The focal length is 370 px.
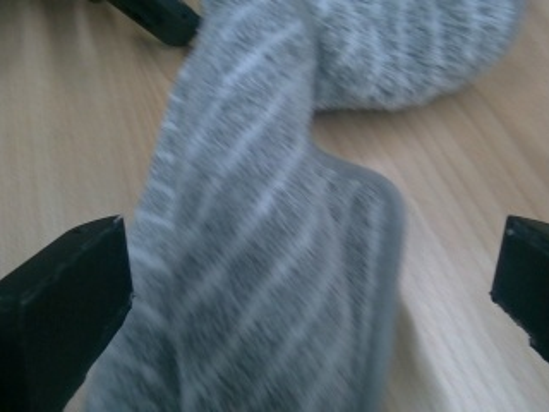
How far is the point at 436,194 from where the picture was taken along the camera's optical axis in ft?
0.508

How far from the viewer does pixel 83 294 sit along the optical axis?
0.226 feet

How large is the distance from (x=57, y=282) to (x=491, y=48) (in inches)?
6.55

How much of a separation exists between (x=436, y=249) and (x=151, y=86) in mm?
153

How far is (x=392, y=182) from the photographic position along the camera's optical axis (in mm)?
158

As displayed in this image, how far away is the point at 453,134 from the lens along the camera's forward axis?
0.537ft

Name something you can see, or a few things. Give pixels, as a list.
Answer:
- sock (275, 224)

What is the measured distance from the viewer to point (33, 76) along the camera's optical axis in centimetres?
19.7

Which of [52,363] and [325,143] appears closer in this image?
[52,363]

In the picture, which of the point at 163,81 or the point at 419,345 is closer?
the point at 419,345

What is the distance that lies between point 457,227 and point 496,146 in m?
0.043

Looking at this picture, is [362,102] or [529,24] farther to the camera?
[529,24]

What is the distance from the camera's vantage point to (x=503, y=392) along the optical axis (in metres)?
0.128

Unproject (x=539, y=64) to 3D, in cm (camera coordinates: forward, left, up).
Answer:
(17.3, -12.5, 6.7)

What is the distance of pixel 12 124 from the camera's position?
0.187 m

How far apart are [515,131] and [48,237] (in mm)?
210

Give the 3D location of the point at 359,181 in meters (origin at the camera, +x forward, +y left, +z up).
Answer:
(0.158, -0.036, 0.011)

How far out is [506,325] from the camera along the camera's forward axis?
135 millimetres
